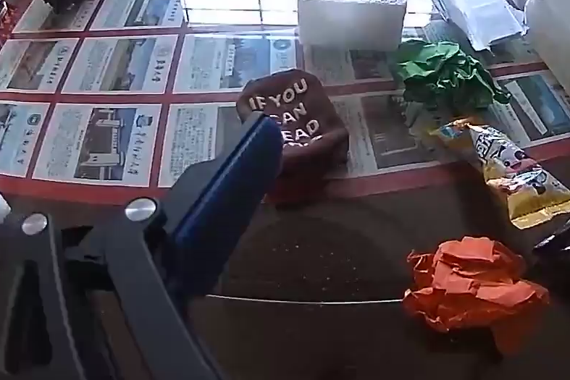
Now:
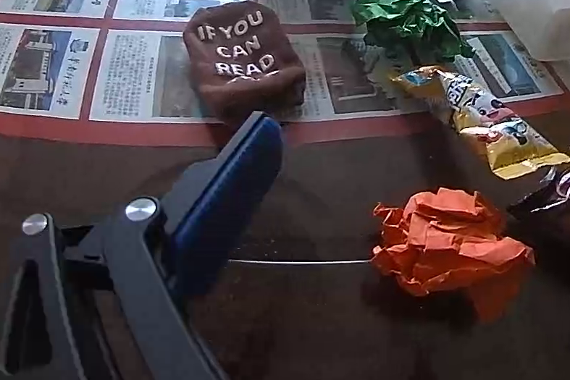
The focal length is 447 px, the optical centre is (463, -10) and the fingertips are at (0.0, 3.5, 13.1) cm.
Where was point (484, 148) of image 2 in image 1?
[505, 200]
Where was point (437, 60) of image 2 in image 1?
[473, 110]
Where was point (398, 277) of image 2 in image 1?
[424, 317]
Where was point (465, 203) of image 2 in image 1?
[484, 251]
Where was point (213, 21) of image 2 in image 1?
[262, 91]
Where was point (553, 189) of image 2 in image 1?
out of view
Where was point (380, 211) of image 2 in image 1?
[412, 258]
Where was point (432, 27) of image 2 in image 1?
[464, 80]
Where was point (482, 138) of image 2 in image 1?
[504, 190]
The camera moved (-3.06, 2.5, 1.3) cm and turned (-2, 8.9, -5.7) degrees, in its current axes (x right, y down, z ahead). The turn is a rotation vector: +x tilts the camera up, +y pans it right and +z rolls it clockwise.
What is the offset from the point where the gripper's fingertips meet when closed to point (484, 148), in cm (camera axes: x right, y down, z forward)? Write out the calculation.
In image 1: (505, 200)
Lens distortion: large, but it has little effect on this depth
Without the rotation = (505, 200) rotated by (2, -8.9, 5.7) degrees = (415, 181)
Parallax in x = 415 - 484 = -69 px
Pixels from centre = 415 - 463 = -48 px
Depth = (focal length · move right - pixels from centre · move ahead) / parallax = (447 · (-3.06) - (-48) · 1.3) / (-69) = (-1367.82 - (-62.4)) / (-69) = -1305.42 / (-69) = 18.9 cm
Right of the camera ≈ 0.9 cm
Down from the camera ≈ 7.0 cm
Offset = (right, down, depth) - fingertips = (0.9, 7.0, 18.9) - (0.0, 3.5, 13.1) = (0.9, 3.5, 5.8) cm
Would closing now pinch that exact spot? no
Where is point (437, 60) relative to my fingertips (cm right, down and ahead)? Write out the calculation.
In image 1: (473, 110)
Lens distortion: small
Without the rotation = (473, 110) rotated by (2, -8.9, 5.7) degrees = (392, 92)
Parallax in x = 392 - 437 = -45 px
Pixels from centre = 392 - 463 = -71 px
Depth = (focal length · move right - pixels from centre · move ahead) / parallax = (447 · (-3.06) - (-71) · 1.3) / (-45) = (-1367.82 - (-92.3)) / (-45) = -1275.52 / (-45) = 28.3 cm
Right of the camera = (x - centre x) · depth / focal length = (437 - 463) · 28.3 / 447 = -1.6 cm
Down from the camera = (y - centre y) · depth / focal length = (60 - (-10)) · 28.3 / 447 = 4.4 cm
Offset = (right, down, depth) - fingertips = (-1.6, 4.4, 28.3) - (0.0, 3.5, 13.1) = (-1.6, 0.9, 15.2) cm
Would closing now pinch that exact spot? no
